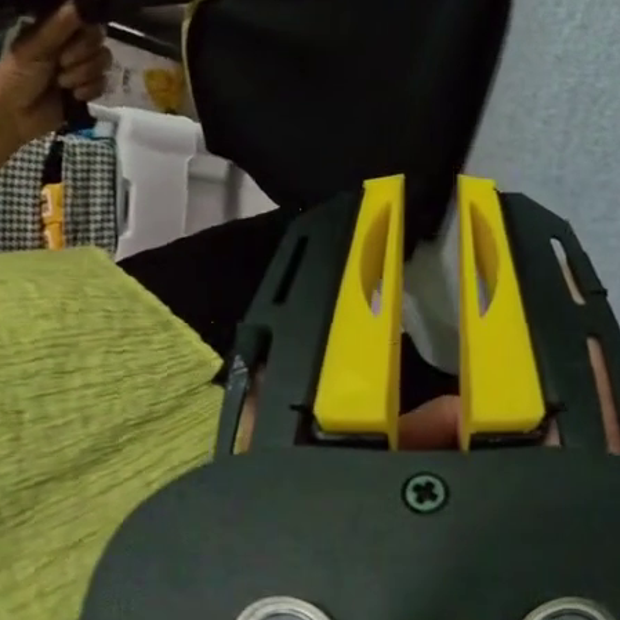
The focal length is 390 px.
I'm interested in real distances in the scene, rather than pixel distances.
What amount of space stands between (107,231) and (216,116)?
3.434 feet

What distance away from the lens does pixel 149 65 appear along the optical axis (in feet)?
5.19

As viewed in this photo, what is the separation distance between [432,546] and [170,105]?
207.8cm

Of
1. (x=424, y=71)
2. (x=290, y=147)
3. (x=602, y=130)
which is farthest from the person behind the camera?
(x=290, y=147)

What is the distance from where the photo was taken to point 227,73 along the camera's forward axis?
0.30m

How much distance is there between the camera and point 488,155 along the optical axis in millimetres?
196

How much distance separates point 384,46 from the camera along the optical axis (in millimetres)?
203

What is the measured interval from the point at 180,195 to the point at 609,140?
143.5 cm

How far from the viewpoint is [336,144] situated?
0.25 meters

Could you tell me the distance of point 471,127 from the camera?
19.7 cm

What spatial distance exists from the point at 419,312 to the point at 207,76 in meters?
0.28

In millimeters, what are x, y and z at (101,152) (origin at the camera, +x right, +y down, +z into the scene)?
(-722, -455, 1160)

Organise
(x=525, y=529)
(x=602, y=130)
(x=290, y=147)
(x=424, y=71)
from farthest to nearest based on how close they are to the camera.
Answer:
1. (x=290, y=147)
2. (x=424, y=71)
3. (x=602, y=130)
4. (x=525, y=529)

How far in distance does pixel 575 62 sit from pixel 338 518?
237 mm

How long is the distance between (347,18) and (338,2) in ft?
0.06

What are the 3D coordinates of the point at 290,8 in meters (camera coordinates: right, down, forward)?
(-0.030, -0.222, 0.239)

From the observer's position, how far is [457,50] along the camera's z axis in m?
0.18

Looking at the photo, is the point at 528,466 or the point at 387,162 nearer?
the point at 528,466

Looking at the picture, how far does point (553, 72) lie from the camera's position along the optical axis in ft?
0.52

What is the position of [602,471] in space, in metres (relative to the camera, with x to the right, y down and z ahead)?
(0.040, 0.027, 0.045)

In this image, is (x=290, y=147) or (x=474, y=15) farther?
(x=290, y=147)

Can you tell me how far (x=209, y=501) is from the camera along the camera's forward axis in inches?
2.35

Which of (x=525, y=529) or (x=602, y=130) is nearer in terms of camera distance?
(x=525, y=529)
